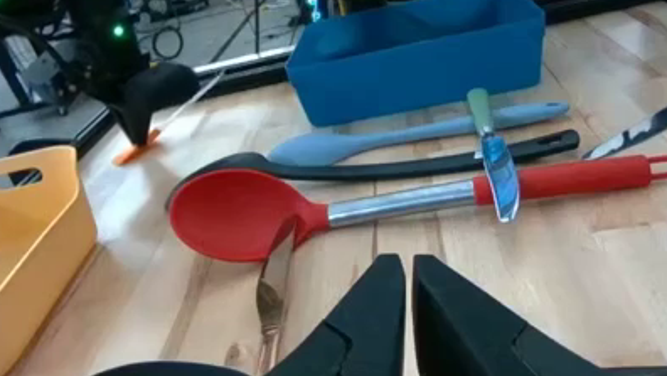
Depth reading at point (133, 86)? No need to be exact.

Maybe 550 millimeters.

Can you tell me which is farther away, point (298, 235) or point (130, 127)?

Looks like point (130, 127).

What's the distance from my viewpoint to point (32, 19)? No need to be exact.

About 494 millimeters from the camera.

